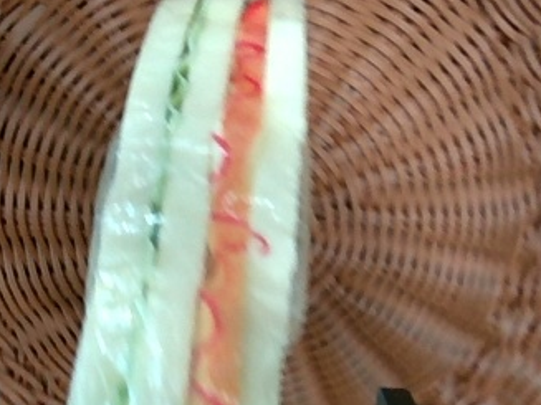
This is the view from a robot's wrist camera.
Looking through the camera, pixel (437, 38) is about 225 mm away.
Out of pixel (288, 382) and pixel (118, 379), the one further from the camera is pixel (288, 382).
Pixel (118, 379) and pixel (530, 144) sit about 173 mm from each other.
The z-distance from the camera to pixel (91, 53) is 221 mm.
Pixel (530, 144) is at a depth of 239 mm.
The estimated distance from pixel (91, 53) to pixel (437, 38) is 121 mm.
